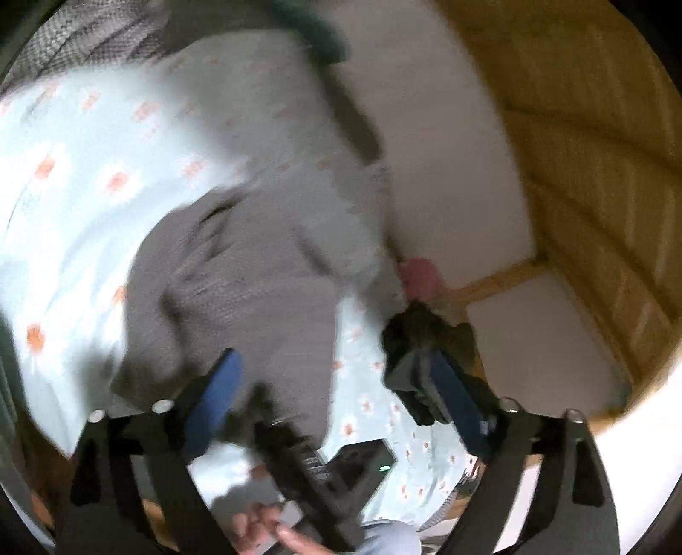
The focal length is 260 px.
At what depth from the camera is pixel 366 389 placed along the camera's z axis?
0.539 m

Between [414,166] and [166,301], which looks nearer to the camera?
[166,301]

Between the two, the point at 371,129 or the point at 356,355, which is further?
the point at 371,129

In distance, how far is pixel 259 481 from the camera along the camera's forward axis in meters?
0.259

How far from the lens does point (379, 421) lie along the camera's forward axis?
1.742 ft

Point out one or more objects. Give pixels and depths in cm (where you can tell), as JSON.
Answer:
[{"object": "white wall", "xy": [448, 150], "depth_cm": 111.5}, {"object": "grey knit sweater", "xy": [239, 290]}]

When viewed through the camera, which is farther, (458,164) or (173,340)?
(458,164)

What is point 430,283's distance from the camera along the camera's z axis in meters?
1.169

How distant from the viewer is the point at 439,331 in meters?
0.714

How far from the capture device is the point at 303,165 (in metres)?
0.540

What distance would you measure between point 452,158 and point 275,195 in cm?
106.3

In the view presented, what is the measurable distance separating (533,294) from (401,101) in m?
1.320

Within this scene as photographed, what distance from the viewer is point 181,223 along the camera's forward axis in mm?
259

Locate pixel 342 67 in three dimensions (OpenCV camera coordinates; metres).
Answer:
(0.023, -1.005, 0.913)

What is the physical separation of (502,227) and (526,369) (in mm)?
829

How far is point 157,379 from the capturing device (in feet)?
0.621

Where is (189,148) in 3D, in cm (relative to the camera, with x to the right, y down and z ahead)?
(-22.8, -20.9, 31.8)

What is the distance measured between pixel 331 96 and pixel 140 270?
0.927 metres
